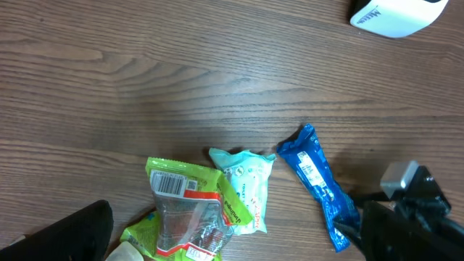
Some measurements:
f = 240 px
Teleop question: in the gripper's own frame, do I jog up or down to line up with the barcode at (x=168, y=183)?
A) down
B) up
A)
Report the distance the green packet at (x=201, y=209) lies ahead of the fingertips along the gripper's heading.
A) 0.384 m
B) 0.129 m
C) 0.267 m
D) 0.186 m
B)
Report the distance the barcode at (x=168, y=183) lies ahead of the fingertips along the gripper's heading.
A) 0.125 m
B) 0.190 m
A)
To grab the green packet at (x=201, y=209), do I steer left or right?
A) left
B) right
A)
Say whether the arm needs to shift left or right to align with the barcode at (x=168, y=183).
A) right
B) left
B)
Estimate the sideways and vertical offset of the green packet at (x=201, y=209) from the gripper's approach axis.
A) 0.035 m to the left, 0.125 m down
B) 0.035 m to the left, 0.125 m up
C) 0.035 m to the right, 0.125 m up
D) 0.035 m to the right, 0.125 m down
A)
